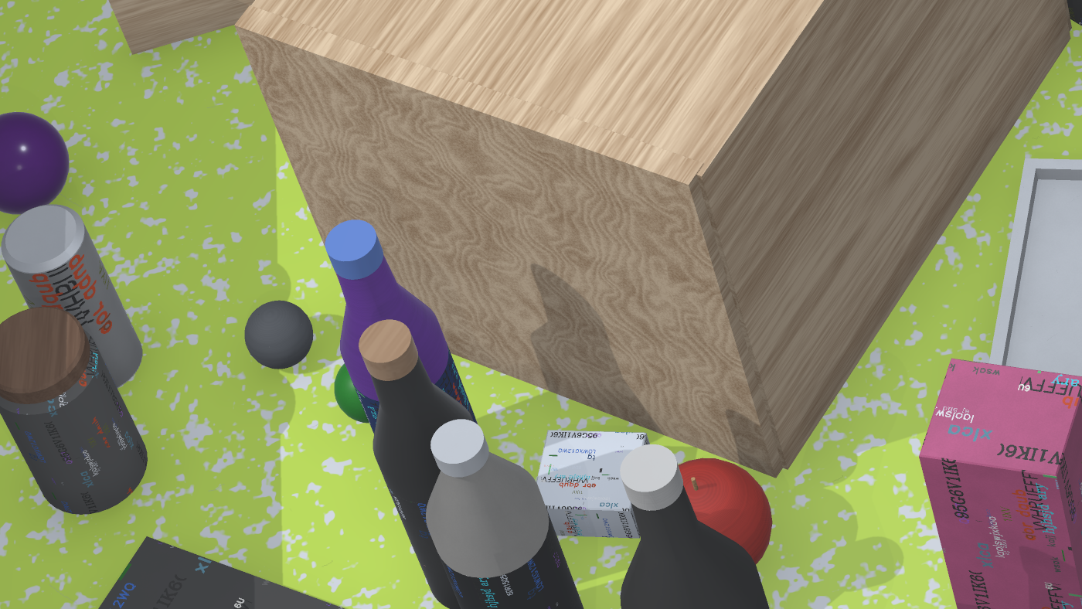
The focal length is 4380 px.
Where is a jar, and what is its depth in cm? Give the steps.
Pixel: (67, 413)
Endpoints: (12, 435), (115, 385)
Span in the image = sqrt((115 - 12)^2 + (435 - 385)^2) = 114 px
True span: about 6.9 cm
Distance from the camera = focal length * true span / span in the image = 4380 * 6.9 / 114 = 265.1 cm
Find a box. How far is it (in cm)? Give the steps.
Pixel: (588, 482)
Endpoints: (590, 536), (594, 431)
Span in the image = sqrt((594 - 590)^2 + (536 - 431)^2) = 105 px
True span: about 6.3 cm
Distance from the camera = focal length * true span / span in the image = 4380 * 6.3 / 105 = 262.8 cm
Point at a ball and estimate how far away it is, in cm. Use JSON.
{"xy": [30, 162], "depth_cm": 281.6}
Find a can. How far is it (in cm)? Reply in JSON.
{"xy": [71, 281], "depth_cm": 266.9}
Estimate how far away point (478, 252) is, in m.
2.590
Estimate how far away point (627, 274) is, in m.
2.509
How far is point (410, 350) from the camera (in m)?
2.430
